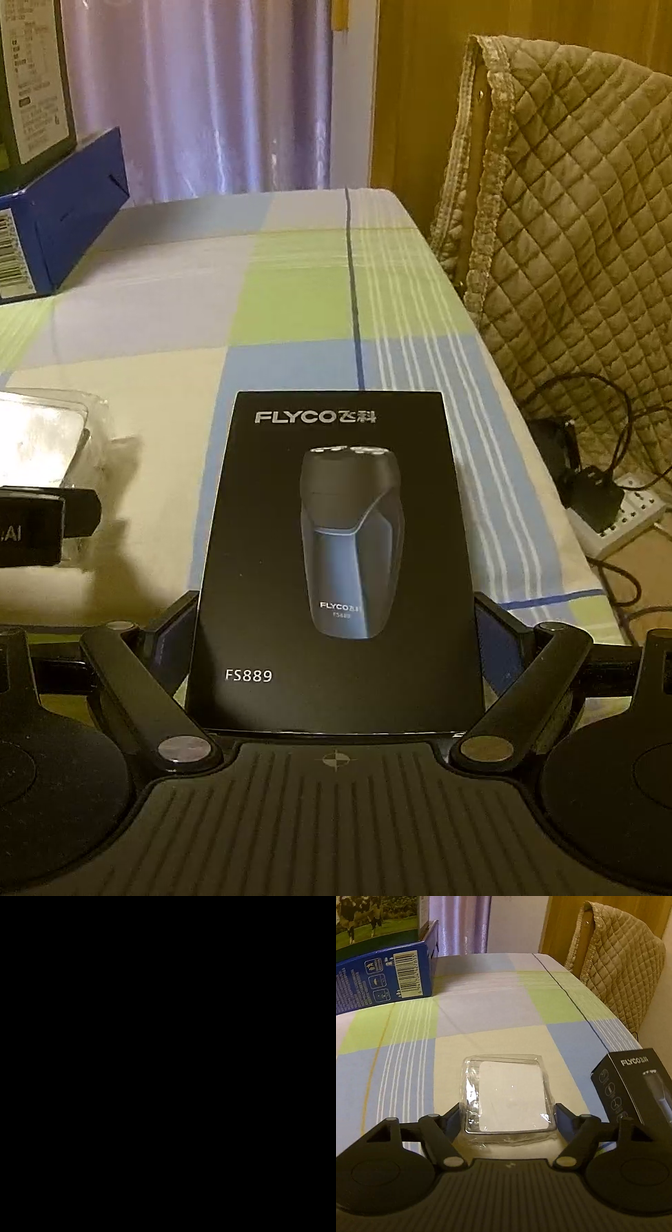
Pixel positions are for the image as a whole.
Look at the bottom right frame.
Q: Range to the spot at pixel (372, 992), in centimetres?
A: 23 cm.
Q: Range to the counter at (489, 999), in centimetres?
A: 27 cm.
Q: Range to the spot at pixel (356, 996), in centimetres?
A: 23 cm.
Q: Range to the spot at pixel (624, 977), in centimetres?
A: 47 cm.
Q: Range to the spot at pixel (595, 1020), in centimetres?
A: 26 cm.
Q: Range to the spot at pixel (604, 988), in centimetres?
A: 46 cm.
